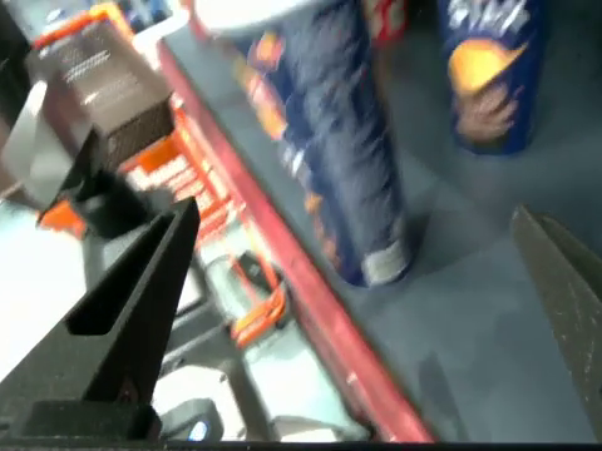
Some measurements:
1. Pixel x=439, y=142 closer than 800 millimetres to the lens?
Yes.
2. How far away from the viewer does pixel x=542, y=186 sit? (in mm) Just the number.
299
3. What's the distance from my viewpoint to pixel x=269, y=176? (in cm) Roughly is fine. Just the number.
40
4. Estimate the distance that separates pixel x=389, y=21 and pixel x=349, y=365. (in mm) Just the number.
412
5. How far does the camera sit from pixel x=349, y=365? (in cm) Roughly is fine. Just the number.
29
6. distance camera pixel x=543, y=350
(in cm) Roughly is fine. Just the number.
23
